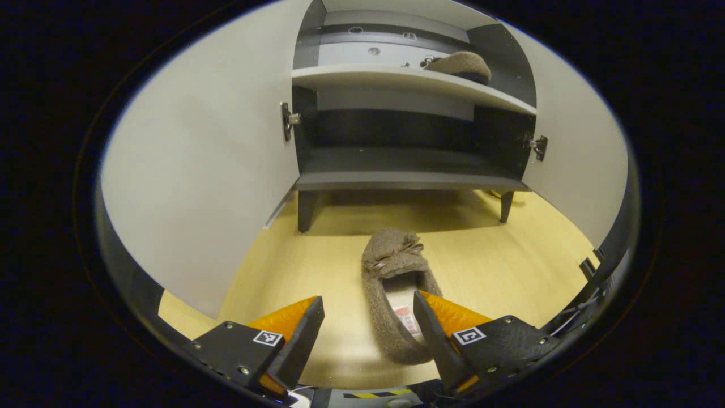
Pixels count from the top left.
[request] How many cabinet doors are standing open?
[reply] Two doors
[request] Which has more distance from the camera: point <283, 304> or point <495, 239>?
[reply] Point <495, 239> is more distant.
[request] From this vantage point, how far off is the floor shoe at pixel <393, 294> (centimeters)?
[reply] The camera is 22.3 cm from the floor shoe at pixel <393, 294>.
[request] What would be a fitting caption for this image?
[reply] A robotic gripper over a brown slip-on shoe by an open cabinet.
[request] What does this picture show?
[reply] A fisheye view shows a gripper reaching toward a brown shoe on a light floor in front of an open cabinet with another shoe on its upper shelf.
